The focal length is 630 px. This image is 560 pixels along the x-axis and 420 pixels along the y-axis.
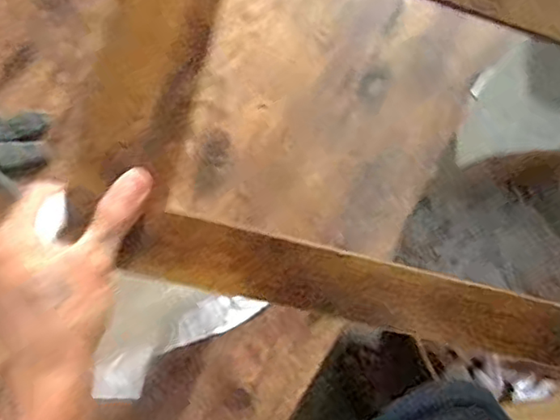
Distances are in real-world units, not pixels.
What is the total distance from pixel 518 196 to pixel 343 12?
94.1cm

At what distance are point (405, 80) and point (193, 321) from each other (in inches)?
13.32

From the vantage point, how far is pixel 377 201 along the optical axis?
2.161ft

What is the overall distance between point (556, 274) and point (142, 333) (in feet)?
3.402

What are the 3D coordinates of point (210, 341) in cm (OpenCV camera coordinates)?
(-6.9, 13.2, 64.3)

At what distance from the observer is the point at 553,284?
136.6 centimetres

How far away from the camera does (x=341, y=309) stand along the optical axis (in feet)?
1.412

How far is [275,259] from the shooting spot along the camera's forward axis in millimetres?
417

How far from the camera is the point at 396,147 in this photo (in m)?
0.672

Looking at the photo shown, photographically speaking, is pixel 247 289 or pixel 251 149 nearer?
pixel 247 289

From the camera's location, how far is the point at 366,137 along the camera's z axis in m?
0.675

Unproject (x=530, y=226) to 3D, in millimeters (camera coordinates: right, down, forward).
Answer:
(595, 37, 1463)

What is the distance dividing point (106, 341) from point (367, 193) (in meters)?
0.304

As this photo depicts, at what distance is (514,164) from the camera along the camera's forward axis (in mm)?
1486

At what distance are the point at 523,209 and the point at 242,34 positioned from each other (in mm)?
995

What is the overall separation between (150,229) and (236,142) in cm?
30.2

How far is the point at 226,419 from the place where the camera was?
62.3 centimetres

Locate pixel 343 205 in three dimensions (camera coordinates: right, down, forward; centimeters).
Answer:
(6.8, -0.5, 66.0)

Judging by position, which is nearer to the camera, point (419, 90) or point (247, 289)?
point (247, 289)

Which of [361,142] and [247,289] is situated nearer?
[247,289]

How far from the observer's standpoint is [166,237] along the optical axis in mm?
398
